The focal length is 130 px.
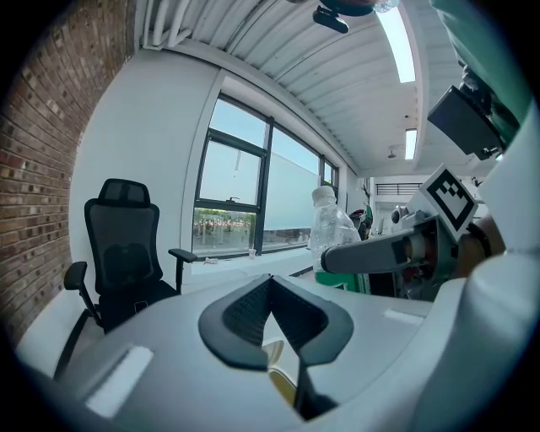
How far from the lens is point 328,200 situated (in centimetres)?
16.2

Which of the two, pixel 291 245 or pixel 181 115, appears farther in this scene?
pixel 291 245

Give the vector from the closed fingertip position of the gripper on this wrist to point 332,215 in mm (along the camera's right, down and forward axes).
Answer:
(73, -53, 39)

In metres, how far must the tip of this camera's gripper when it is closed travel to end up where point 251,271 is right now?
1.44

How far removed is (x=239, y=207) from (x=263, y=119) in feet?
4.72

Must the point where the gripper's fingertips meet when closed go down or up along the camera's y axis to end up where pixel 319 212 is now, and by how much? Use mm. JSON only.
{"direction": "up", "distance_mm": 58}

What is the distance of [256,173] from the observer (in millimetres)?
1705

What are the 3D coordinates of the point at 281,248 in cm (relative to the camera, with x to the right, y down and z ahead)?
(21.9, 56.0, 210.6)

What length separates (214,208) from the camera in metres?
1.38

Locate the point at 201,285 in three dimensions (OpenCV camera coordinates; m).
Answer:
(-0.636, 0.668, 1.040)

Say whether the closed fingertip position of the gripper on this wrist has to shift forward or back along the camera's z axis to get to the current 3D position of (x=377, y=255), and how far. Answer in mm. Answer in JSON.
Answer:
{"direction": "back", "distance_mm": 25}

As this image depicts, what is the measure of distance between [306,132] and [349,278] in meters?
2.56

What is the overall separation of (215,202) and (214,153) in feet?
1.89

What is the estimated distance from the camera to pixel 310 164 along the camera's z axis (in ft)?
8.47

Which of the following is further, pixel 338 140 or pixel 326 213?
pixel 338 140

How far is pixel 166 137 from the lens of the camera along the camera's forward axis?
0.79m

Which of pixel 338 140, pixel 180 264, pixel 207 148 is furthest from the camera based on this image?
pixel 338 140

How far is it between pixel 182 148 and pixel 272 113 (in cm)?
149.1

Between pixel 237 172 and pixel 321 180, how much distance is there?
6.833 ft

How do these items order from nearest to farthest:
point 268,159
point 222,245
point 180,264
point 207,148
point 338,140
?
point 180,264, point 207,148, point 222,245, point 268,159, point 338,140

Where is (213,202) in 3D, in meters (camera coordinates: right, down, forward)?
(-0.618, -0.140, 1.356)

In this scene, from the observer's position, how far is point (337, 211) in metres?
0.15

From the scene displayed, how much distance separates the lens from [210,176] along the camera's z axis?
4.378 feet

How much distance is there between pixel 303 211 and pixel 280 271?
48.95 inches

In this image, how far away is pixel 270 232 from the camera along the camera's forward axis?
1970 mm

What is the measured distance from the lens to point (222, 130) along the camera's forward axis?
1.36 metres

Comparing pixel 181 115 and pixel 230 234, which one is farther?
pixel 230 234
